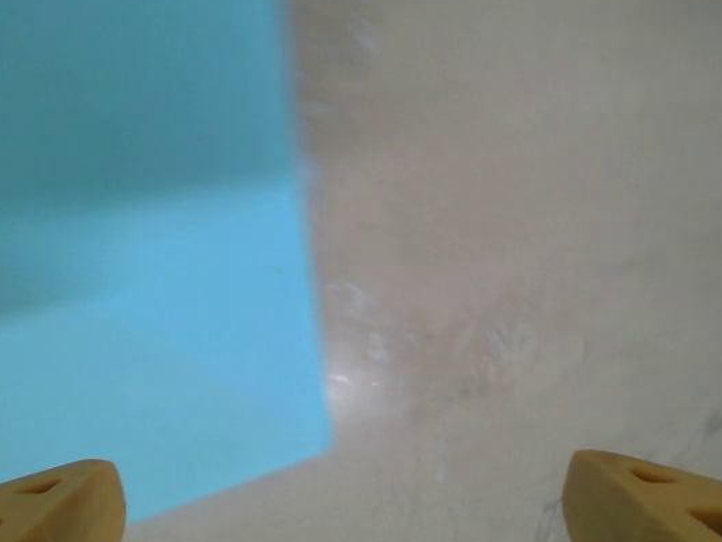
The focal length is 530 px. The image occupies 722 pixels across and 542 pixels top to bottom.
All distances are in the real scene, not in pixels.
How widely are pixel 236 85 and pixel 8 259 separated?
7.1 centimetres

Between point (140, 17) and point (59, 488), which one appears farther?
point (140, 17)

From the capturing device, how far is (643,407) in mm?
277

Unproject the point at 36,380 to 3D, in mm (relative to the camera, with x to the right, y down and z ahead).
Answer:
(-82, 28, 128)

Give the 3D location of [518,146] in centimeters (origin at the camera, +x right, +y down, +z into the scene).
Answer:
(5.7, -4.5, 19.7)

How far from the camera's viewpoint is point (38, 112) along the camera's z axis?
119mm

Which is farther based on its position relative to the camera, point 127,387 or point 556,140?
point 556,140

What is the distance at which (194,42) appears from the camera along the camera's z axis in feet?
0.437

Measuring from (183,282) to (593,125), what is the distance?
0.556 ft

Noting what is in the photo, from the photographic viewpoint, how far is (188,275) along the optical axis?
0.470ft

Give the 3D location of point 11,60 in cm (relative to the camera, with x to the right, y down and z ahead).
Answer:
(-7.8, -4.7, 11.4)

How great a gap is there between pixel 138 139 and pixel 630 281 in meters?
0.218

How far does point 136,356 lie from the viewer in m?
0.140

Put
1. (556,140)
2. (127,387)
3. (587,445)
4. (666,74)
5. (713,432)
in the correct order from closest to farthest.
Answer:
(127,387), (556,140), (666,74), (587,445), (713,432)

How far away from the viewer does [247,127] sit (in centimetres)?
14.4

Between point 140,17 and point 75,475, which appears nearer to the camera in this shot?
point 75,475

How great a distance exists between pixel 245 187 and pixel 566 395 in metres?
0.175

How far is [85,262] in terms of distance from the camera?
0.129m

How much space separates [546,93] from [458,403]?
12.1cm

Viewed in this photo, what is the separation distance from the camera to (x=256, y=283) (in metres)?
0.154

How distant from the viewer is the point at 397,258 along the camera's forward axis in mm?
178

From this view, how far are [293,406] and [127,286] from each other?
0.065m

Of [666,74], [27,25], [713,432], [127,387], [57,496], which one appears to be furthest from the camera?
[713,432]
